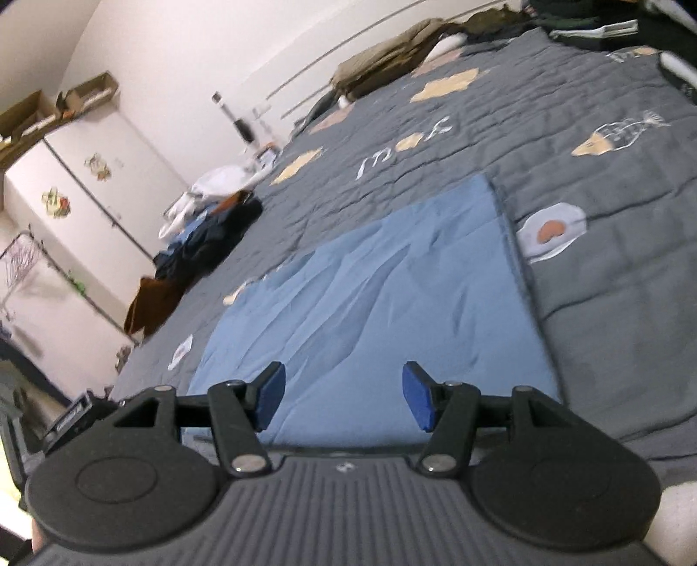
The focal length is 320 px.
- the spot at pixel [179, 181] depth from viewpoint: 2.326 meters.
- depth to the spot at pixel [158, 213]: 2.110 meters.
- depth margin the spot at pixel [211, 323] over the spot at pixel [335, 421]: 0.307 meters.
